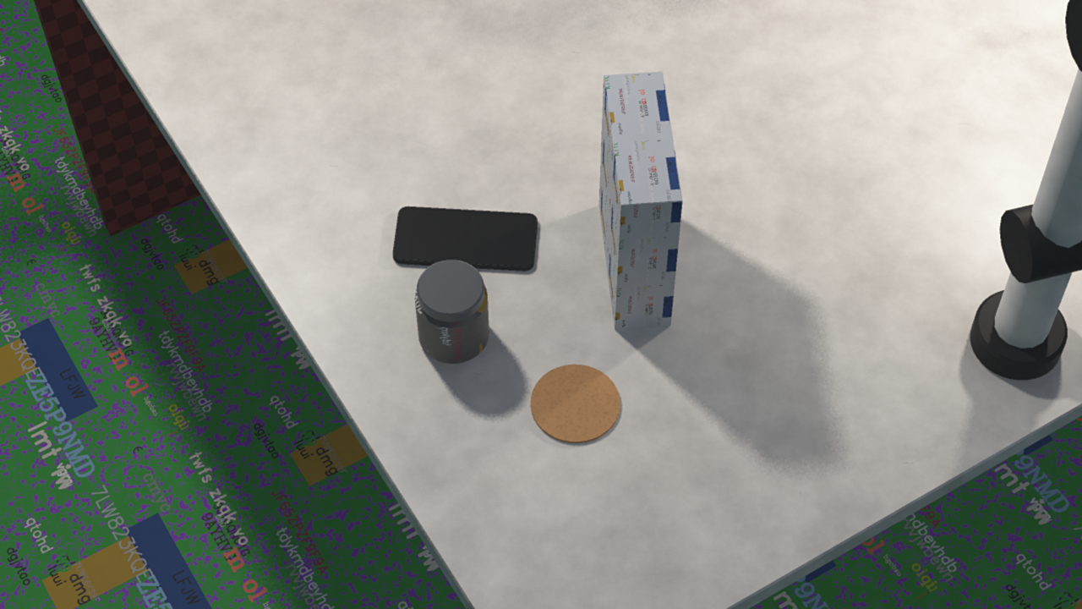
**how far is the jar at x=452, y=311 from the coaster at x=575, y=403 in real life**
Looks like 0.16 m.

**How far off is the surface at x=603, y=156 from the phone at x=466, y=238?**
They're about 0.19 m apart.

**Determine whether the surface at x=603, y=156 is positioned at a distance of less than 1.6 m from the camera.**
no

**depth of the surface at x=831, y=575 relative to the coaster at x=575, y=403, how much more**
0.72 m behind.

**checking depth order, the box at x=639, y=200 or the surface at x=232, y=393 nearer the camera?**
The box at x=639, y=200, by the look of it.

